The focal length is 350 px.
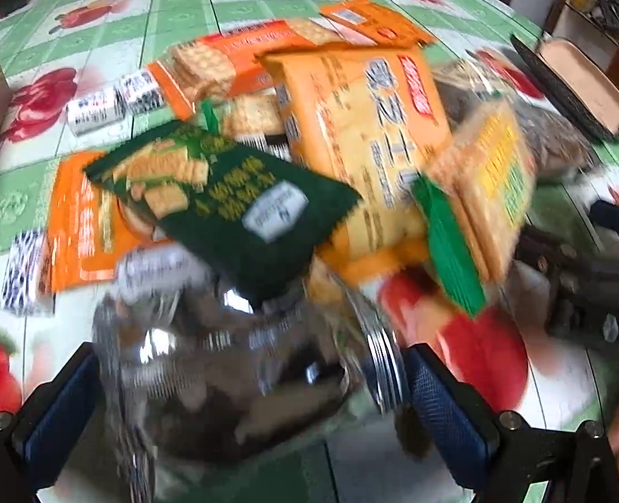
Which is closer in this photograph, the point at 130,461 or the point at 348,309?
the point at 130,461

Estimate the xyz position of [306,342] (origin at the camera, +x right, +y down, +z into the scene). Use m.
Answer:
(0.000, 0.024, 0.091)

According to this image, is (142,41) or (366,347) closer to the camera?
(366,347)

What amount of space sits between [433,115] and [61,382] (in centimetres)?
16.5

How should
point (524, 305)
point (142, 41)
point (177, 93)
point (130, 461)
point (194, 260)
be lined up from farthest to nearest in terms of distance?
point (142, 41), point (177, 93), point (524, 305), point (194, 260), point (130, 461)

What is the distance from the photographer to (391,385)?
0.333 feet

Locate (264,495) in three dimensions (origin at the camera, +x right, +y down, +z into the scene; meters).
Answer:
(-0.011, 0.079, 0.091)

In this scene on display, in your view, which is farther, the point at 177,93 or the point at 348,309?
the point at 177,93

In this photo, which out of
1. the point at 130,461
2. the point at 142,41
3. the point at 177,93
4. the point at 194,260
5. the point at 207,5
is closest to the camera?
the point at 130,461

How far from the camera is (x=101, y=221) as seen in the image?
117 millimetres

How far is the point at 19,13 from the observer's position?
0.28 metres

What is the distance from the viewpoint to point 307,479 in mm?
96

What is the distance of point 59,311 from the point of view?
0.11m

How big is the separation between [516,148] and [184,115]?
164 millimetres

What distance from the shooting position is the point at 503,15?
355 millimetres

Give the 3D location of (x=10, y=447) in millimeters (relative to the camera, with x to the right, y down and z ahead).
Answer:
(-63, 45, 45)

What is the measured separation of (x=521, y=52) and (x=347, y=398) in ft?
1.22

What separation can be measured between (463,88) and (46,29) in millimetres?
404

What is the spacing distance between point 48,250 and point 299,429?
115mm

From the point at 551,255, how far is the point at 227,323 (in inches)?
5.03

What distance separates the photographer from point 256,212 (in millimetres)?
101

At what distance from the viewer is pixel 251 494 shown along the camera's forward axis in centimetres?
9.0

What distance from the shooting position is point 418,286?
13.7 cm
